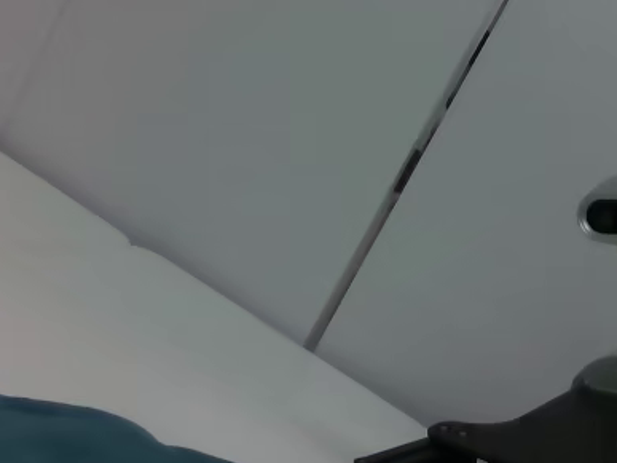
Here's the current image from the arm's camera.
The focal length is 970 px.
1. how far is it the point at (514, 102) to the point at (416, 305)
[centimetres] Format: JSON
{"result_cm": 19}
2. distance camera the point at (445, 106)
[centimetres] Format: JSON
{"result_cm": 85}
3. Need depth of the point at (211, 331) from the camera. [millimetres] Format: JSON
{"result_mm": 772}
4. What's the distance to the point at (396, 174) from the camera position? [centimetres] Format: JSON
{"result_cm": 86}
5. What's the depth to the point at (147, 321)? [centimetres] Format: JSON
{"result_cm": 72}
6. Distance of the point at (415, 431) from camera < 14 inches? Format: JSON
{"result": false}
